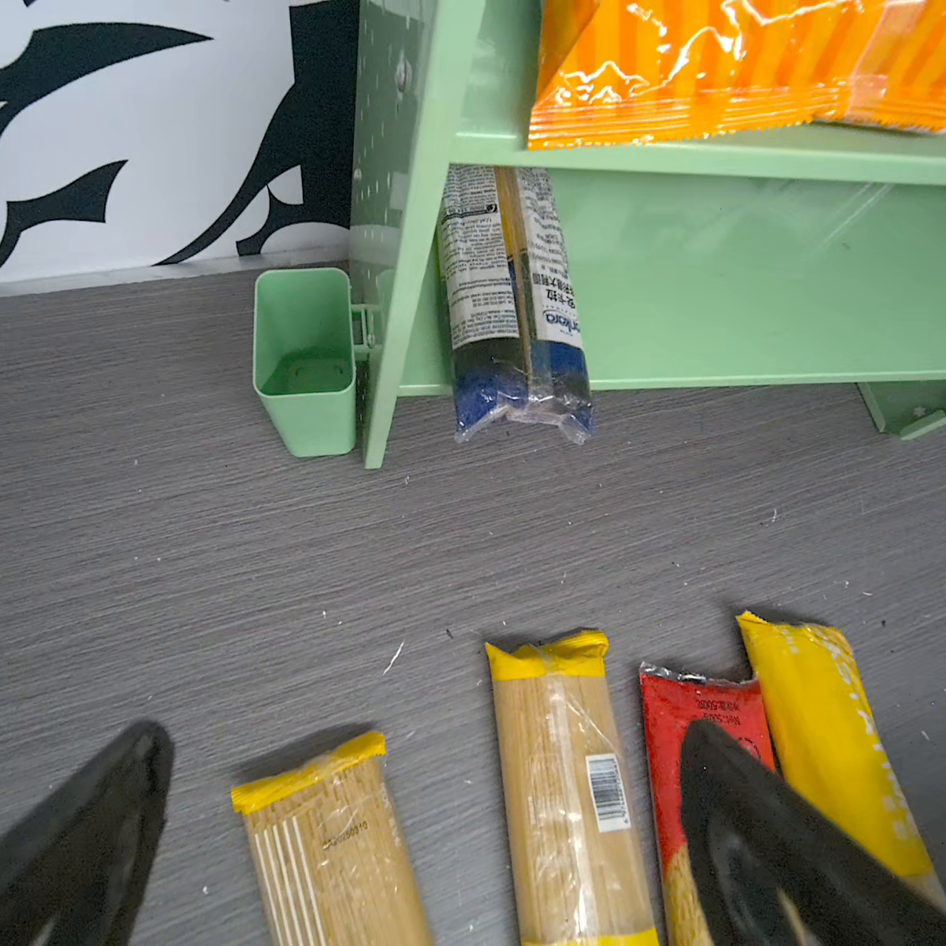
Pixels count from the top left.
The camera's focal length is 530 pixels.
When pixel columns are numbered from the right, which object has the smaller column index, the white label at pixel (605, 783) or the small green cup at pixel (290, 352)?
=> the white label
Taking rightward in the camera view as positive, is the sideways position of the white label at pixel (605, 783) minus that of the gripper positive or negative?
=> positive
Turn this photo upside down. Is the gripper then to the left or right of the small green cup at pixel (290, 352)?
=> left
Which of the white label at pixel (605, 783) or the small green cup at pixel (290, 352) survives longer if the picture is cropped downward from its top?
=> the white label
